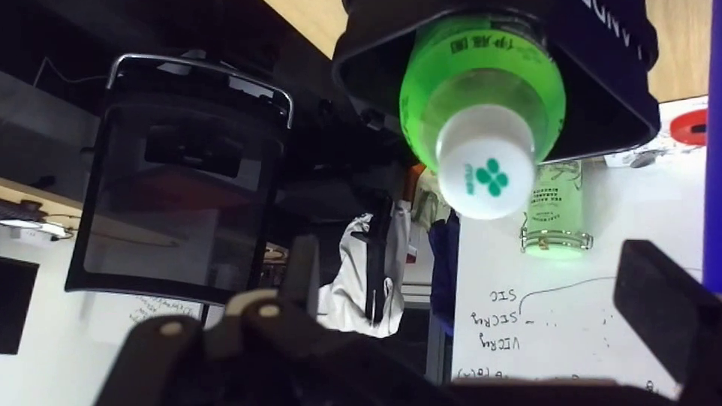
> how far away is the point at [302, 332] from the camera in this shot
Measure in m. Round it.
About 0.11 m.
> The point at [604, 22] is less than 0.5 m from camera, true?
Yep.
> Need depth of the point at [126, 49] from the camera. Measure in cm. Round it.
About 219 cm.
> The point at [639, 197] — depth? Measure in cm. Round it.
About 86 cm.
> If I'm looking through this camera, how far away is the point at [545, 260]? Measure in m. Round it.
About 0.92 m.
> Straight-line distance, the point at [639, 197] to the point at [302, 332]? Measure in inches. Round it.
About 35 in.
